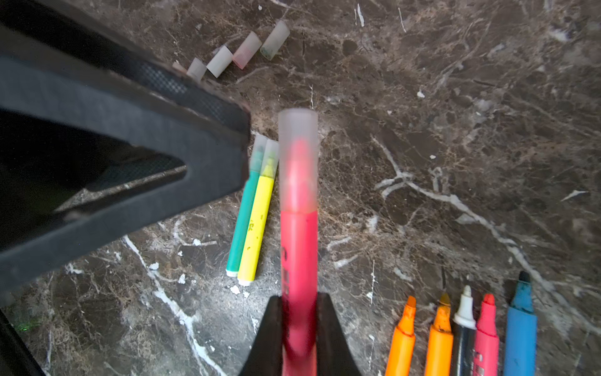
What distance is there between the red pen at (298, 247) and the black pen at (464, 336)?
My estimate is 6.6 in.

Guess how far the black pen at (464, 336) is from the lens.
It's roughly 6.2 in from the lens.

So how far away from us is the spot at pixel (237, 15) in this picture?
Its depth is about 10.1 in.

Which is closest to the camera between the marble tabletop at (454, 113) and the blue pen at (520, 332)?
The blue pen is nearer the lens.

What depth would a depth sensor at the camera report for the red pen at (298, 247)?
It's 3.1 in away.

Given the pink pen at (485, 336) and the spot at pixel (150, 34), return the one farther from the camera.
The farther one is the spot at pixel (150, 34).

From the camera, how far is the yellow pen at (258, 221)?
The camera is 8.0 in from the yellow pen at (258, 221).

how far between the spot at pixel (315, 206) and the marble tabletop at (454, 113)
About 7.3 in, straight-line.

